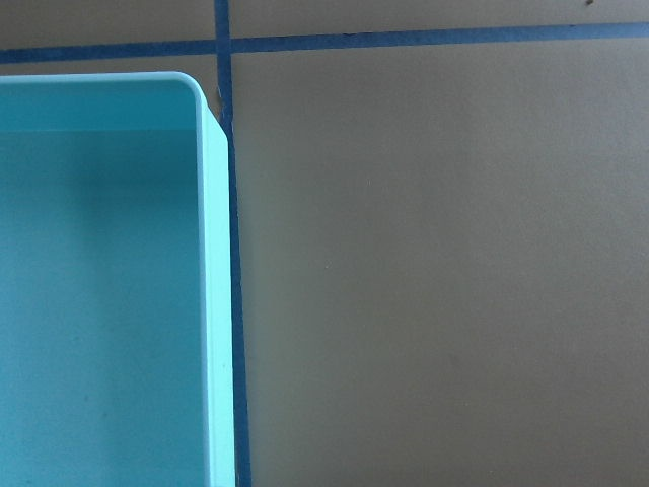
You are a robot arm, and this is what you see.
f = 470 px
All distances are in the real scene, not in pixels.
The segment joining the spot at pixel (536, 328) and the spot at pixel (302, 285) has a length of 7.0 inches.
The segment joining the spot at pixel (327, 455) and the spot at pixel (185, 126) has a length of 10.4 inches.
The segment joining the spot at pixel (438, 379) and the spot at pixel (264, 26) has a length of 11.3 inches.
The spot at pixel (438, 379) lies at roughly 13.8 inches from the camera.
